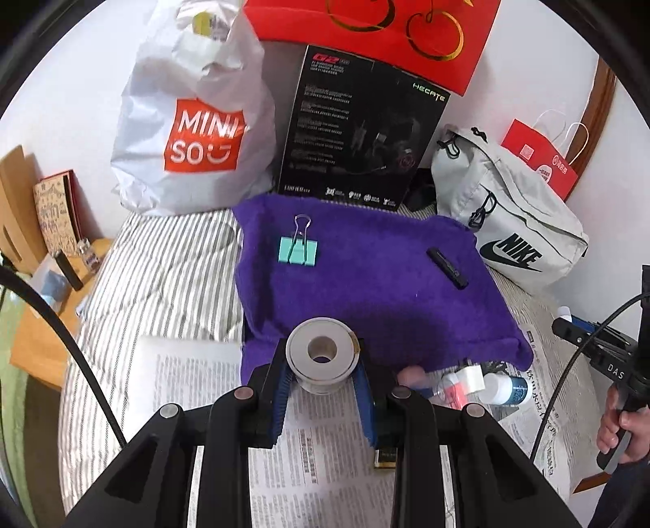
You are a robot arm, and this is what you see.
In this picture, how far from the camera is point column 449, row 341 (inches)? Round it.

Looks like 10in.

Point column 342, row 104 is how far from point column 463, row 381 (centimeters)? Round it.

The distance is about 36cm.

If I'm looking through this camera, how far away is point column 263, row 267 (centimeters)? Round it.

The depth is 24cm.

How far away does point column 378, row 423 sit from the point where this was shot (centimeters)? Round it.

It's about 7cm away.

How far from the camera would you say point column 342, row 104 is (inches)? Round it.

Around 10in.

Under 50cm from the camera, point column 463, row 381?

Yep.

